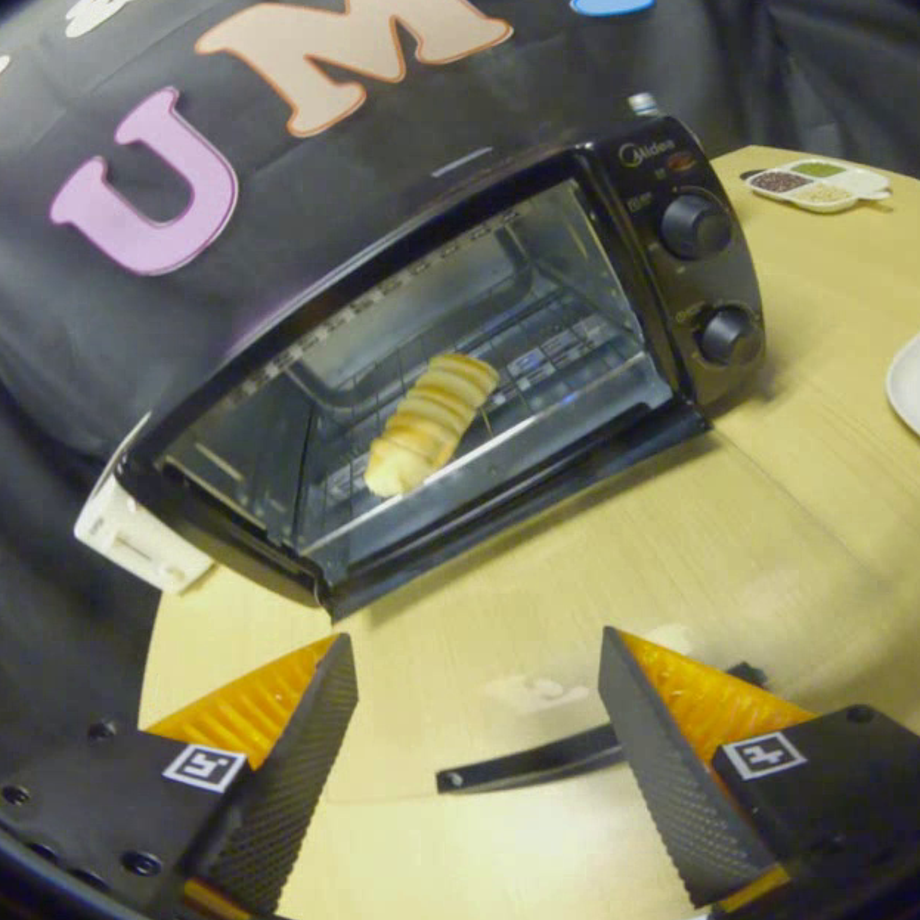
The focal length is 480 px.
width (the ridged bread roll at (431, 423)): 0.04 meters
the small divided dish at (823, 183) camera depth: 0.37 meters
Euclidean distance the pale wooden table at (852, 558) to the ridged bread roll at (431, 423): 0.23 meters
